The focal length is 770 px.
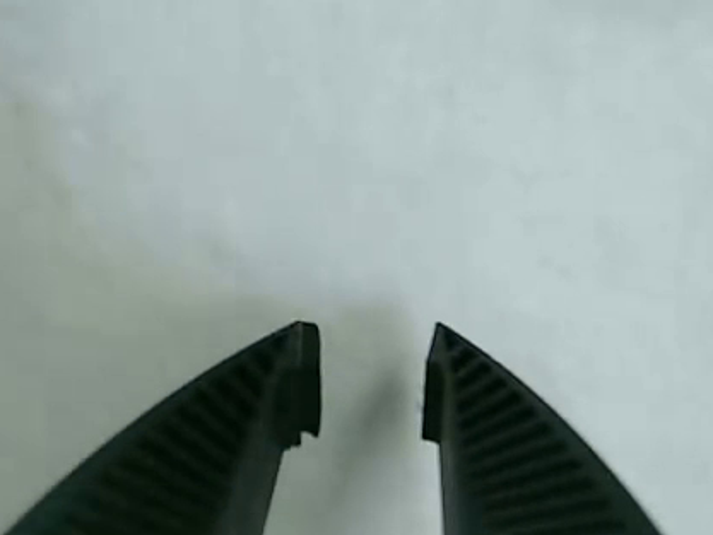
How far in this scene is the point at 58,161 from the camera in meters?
0.14

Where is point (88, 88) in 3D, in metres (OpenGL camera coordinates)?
(-0.048, 0.032, -0.138)

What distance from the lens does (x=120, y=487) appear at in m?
0.09

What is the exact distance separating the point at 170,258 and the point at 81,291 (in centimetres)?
1.7

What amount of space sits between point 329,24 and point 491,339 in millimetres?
62

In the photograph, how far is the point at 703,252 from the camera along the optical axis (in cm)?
13.2

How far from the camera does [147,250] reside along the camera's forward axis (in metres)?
0.14

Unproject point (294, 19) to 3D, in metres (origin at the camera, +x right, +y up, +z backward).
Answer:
(-0.011, 0.044, -0.137)

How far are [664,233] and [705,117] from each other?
2.1cm

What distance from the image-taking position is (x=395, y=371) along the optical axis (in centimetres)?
13.4

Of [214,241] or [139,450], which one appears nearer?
[139,450]

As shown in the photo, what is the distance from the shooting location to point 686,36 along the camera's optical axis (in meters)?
0.13

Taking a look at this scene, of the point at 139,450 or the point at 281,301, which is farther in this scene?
the point at 281,301

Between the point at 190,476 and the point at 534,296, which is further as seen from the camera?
the point at 534,296

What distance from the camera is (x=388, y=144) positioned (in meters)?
0.14

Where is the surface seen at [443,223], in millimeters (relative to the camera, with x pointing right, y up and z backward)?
(15, 8, -134)

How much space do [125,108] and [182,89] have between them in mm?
11

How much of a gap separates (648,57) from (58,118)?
0.344 feet

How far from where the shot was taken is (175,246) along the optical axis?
0.14m

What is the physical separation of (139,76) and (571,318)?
0.287 feet

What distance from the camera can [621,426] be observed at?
132mm
